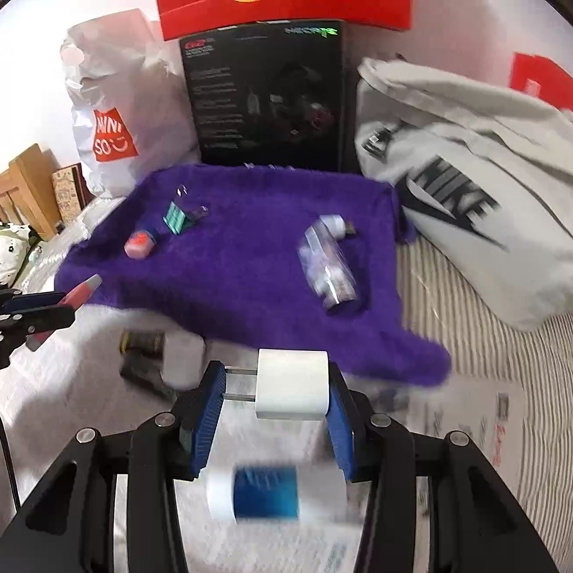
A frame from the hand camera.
Q: Judging by the image, how wide do you think the white plug is? Report lengths in centimetres. Roughly is fine. Answer in JSON.
A: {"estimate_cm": 3}
Q: The white plug — depth? Report lengths in centimetres. Roughly is fine. Answer in JSON.
A: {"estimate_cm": 10}
